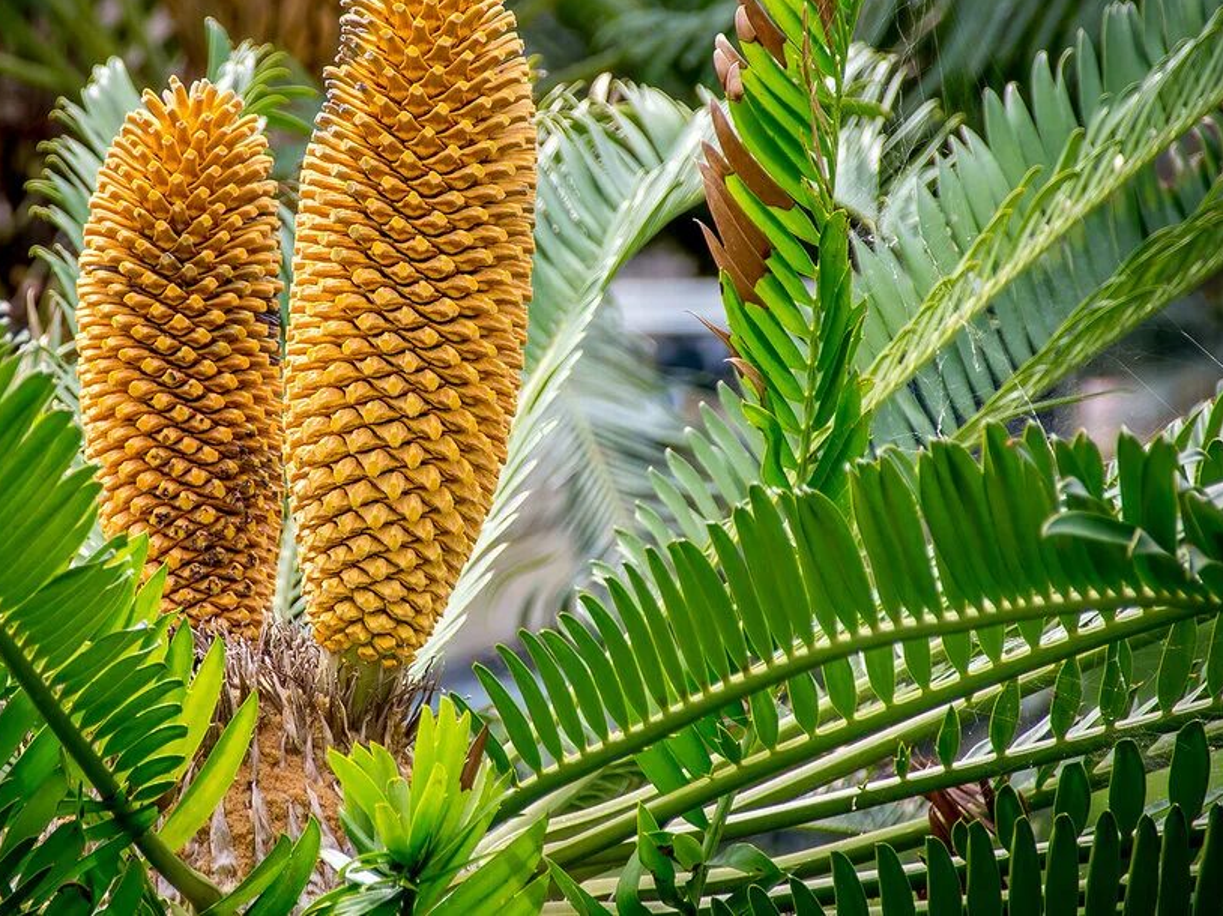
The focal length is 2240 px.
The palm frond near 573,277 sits 5.5 ft from the camera.
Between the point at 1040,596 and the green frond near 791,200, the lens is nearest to the point at 1040,596.
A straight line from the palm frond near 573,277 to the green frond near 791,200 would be 1.7 ft long.
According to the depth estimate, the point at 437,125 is 4.0 ft from the camera.
